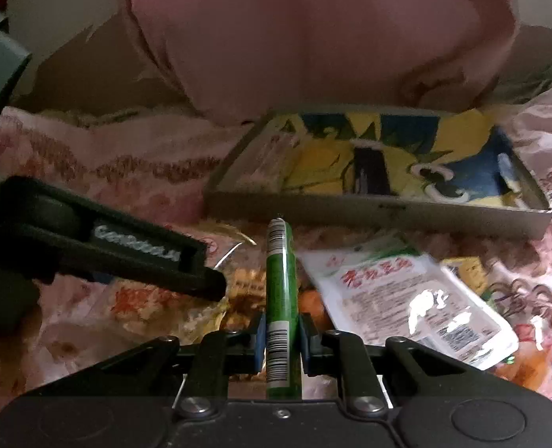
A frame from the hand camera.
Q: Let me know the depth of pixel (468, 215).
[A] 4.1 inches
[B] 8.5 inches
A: [B]
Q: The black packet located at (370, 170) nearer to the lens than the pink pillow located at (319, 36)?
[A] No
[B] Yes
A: [B]
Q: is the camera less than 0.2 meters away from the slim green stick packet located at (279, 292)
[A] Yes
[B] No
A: [A]
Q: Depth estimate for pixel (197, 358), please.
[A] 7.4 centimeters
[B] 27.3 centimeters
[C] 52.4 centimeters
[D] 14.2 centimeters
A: [A]
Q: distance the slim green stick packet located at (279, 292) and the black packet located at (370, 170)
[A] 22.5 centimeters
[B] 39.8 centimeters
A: [A]
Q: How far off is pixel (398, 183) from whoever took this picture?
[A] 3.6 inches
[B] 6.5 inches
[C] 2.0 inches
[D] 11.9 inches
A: [D]
